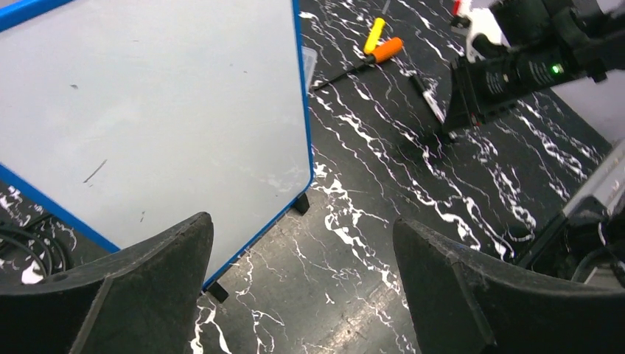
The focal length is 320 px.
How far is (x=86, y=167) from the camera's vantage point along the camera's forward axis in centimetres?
18.5

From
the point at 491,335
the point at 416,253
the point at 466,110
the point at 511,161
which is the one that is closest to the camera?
the point at 491,335

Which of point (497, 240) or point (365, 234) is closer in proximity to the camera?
point (365, 234)

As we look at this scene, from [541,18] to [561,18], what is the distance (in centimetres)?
1.8

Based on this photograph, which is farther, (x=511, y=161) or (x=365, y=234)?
(x=511, y=161)

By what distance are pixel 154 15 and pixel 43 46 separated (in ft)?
0.18

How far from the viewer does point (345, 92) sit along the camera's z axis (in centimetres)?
52.1

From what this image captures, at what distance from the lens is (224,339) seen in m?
0.36

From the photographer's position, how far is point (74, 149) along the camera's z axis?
0.17m

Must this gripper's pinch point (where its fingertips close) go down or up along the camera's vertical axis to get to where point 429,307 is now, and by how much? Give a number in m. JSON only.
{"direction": "down", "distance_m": 0.024}

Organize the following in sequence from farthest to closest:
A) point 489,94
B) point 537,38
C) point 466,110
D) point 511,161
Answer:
1. point 511,161
2. point 466,110
3. point 489,94
4. point 537,38

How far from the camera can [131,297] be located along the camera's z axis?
0.08 meters

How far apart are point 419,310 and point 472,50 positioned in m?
0.41

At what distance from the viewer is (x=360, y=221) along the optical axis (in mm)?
441

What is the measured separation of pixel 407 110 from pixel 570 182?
0.997 feet

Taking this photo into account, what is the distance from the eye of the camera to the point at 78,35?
150mm

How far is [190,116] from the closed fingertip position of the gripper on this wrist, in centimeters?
12.3

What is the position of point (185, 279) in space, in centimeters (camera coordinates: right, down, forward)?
(-4.3, 3.5, 11.3)

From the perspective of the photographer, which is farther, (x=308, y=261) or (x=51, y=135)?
(x=308, y=261)

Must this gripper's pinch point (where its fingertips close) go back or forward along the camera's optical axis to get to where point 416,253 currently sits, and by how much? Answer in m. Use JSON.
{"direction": "back", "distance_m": 0.035}

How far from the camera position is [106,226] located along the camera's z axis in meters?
0.21

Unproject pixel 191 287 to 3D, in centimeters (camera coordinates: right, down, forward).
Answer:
(-4.3, 4.1, 11.9)

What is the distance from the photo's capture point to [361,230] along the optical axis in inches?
17.16

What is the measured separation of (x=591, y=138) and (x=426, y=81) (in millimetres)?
331

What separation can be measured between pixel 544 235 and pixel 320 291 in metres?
0.36

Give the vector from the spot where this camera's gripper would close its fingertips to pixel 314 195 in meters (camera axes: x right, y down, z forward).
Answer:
(0.013, 0.003, 0.294)

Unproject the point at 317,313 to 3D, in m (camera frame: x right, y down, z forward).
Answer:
(0.013, 0.161, 0.386)
